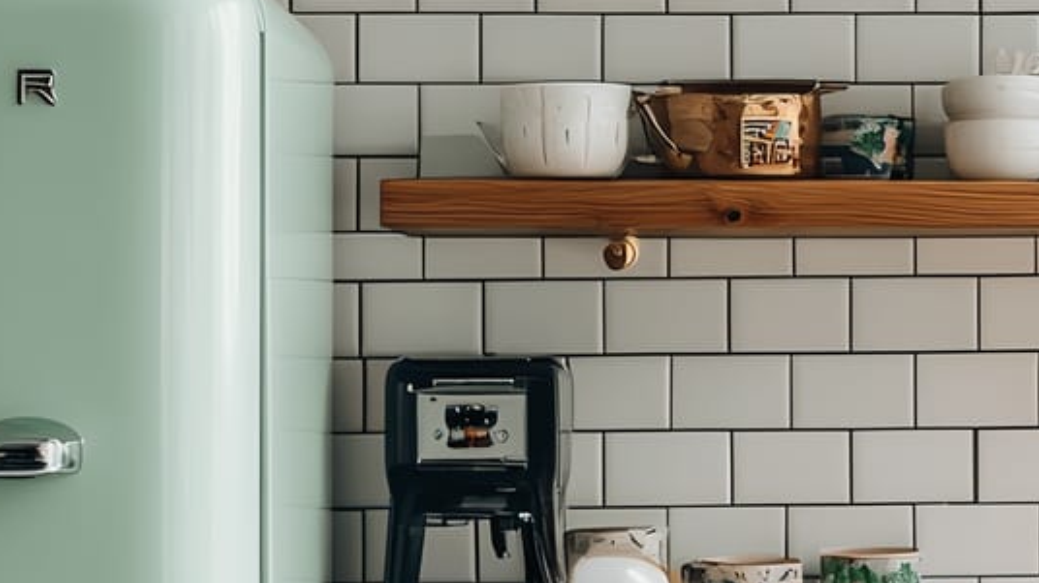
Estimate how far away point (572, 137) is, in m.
2.37
